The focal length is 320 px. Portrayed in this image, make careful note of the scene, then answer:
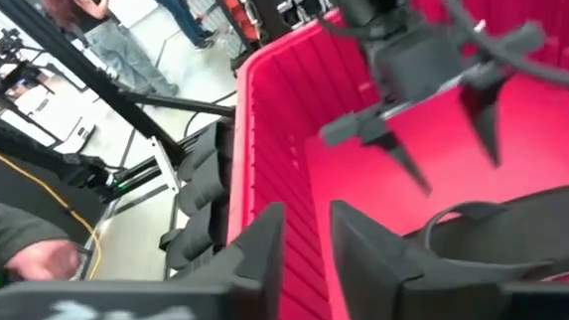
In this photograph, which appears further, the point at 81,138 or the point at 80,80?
the point at 81,138

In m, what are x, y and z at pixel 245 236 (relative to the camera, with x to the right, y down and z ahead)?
(-0.009, 0.018, 0.077)

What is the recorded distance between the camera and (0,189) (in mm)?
2061

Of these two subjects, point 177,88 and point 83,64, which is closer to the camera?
point 83,64

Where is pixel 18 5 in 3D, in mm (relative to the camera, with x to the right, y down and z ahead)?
(-464, -269, 539)

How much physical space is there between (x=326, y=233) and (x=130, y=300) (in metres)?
0.465

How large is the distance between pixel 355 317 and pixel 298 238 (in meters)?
0.333

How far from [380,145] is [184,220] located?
507 mm

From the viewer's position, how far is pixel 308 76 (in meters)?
0.526

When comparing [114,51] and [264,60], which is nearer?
[264,60]

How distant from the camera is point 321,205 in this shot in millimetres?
517

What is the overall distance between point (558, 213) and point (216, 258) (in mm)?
418

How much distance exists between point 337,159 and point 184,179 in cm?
37.4

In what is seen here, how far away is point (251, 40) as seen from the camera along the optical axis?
9.148ft

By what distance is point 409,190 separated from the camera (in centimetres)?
45.7

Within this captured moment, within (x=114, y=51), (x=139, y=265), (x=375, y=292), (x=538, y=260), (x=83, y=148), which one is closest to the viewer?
(x=375, y=292)

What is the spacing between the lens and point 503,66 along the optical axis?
0.824 ft

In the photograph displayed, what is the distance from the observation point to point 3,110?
10.446 feet

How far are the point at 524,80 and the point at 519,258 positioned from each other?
28.1 centimetres

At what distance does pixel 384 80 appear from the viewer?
280 millimetres

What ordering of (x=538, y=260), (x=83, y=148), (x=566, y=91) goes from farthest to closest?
1. (x=83, y=148)
2. (x=566, y=91)
3. (x=538, y=260)

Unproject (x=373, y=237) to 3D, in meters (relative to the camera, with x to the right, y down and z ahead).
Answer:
(0.021, 0.018, 0.076)

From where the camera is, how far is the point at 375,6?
26.8cm
